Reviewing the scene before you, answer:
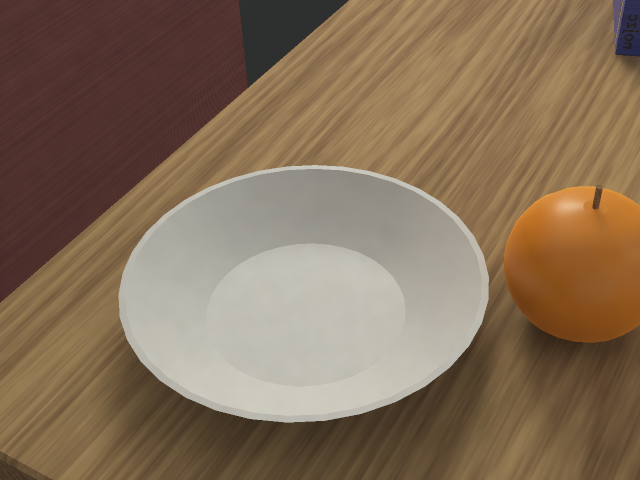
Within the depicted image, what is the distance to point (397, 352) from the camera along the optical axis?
0.38m

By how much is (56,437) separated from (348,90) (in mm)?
272

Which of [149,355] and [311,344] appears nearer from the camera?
[149,355]

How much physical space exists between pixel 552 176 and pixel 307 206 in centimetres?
12.9

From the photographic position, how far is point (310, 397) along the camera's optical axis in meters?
0.36

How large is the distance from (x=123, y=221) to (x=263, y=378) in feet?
0.43

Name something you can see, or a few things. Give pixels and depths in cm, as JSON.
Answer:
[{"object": "plate", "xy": [303, 293], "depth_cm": 41.2}]

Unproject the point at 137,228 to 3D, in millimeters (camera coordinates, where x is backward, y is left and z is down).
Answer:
(-456, 89, -6)

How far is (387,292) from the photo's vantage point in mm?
410

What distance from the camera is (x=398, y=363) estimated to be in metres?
0.37

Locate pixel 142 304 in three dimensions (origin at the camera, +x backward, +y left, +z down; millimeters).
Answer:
(-388, 74, 27)

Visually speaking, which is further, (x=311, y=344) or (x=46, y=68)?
(x=46, y=68)

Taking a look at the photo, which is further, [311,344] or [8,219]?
[8,219]

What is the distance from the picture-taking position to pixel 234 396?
35.3 centimetres

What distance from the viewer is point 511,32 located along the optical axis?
1.925ft

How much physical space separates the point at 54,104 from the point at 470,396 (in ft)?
2.18

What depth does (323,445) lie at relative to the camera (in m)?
0.35

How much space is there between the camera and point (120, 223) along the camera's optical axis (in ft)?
1.51
